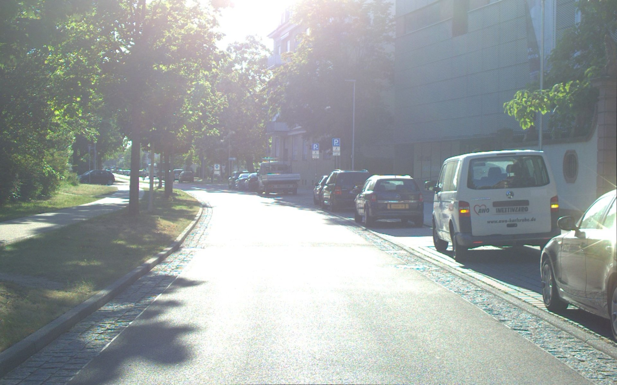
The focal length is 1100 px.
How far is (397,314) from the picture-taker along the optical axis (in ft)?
38.4

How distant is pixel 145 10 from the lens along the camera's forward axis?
2765 centimetres

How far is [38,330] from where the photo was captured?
9735 millimetres

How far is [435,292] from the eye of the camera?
1410cm

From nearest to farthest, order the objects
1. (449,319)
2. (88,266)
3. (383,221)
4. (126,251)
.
(449,319), (88,266), (126,251), (383,221)

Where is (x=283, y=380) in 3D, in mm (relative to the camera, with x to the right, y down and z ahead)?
(-167, 1367, 7900)

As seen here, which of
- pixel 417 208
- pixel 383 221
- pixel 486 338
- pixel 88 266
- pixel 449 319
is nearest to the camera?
pixel 486 338

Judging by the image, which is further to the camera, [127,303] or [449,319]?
[127,303]

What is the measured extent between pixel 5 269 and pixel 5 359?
21.7 feet

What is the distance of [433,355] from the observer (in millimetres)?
9089

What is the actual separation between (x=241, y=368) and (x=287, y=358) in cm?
57

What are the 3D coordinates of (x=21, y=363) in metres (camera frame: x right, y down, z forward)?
(-2.14, 1.31, 8.27)

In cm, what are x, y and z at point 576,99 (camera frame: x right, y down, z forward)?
(766, -251, 3117)

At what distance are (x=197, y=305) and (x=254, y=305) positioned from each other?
0.64 m

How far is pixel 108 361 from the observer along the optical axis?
873cm

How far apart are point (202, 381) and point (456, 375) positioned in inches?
74.7

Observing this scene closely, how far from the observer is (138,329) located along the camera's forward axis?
1047 centimetres

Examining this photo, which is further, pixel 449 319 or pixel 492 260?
pixel 492 260

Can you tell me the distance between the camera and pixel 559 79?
35.9 m

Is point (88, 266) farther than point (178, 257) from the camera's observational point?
No

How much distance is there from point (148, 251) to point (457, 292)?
24.2 ft

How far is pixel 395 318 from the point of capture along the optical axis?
11408 millimetres

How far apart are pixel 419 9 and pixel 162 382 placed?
60989 mm
